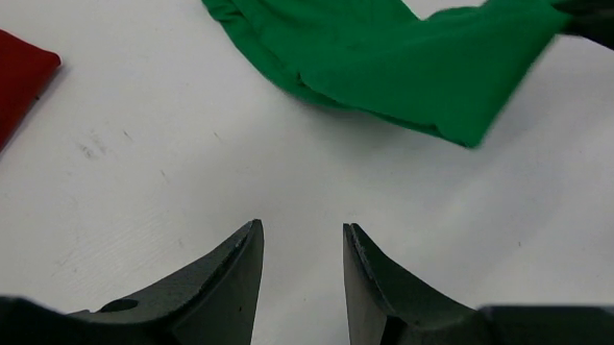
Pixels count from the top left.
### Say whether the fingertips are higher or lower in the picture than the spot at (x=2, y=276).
In the picture, the fingertips appear higher than the spot at (x=2, y=276).

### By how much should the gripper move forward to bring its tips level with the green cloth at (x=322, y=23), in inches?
13.6 inches from the fingertips.

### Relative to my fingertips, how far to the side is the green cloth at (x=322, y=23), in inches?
0.3 inches right or so.

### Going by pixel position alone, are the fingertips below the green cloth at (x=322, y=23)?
Yes.

